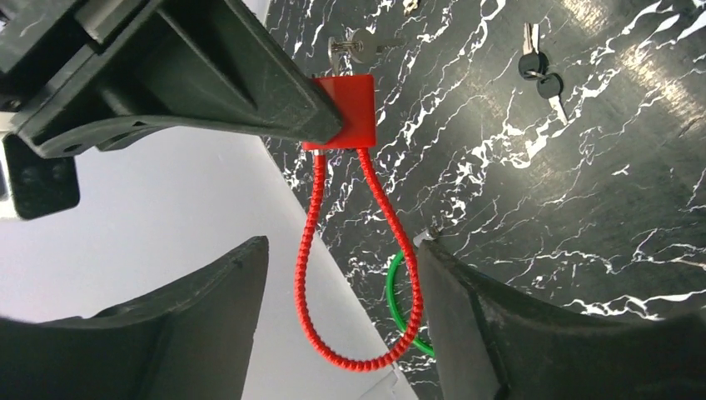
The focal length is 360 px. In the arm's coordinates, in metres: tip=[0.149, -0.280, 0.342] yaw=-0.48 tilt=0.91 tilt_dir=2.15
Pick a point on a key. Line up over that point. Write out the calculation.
Key: pixel (550, 85)
Going straight down, the gripper lands at: (599, 117)
Error right in the picture ≈ -0.050 m
Error up in the picture ≈ 0.023 m
Picture right, in the arm's axes = (cos(yaw), sin(yaw)) = (cos(-0.48), sin(-0.48)) = (0.887, -0.462)
Picture up, in the arm's axes = (-sin(yaw), cos(yaw)) = (0.462, 0.887)
Move = error right × picture right + error up × picture up = -0.050 × (0.887, -0.462) + 0.023 × (0.462, 0.887) = (-0.034, 0.044) m
Goal = tip + move = (0.149, -0.280) + (-0.034, 0.044) = (0.115, -0.236) m
Length of the move = √((-0.034)² + 0.044²) = 0.056 m
Lined up already (within 0.02 m)? 0.056 ≥ 0.02, so no
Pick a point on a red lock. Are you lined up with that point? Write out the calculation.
Red lock: pixel (349, 89)
Going straight down, the gripper lands at: (599, 117)
Error right in the picture ≈ -0.021 m
Error up in the picture ≈ 0.056 m
Picture right, in the arm's axes = (cos(yaw), sin(yaw)) = (cos(-0.48), sin(-0.48)) = (0.887, -0.462)
Picture up, in the arm's axes = (-sin(yaw), cos(yaw)) = (0.462, 0.887)
Move = error right × picture right + error up × picture up = -0.021 × (0.887, -0.462) + 0.056 × (0.462, 0.887) = (0.007, 0.059) m
Goal = tip + move = (0.149, -0.280) + (0.007, 0.059) = (0.156, -0.221) m
Length of the move = √(0.007² + 0.059²) = 0.059 m
Lined up (within 0.02 m)? 0.059 ≥ 0.02, so no
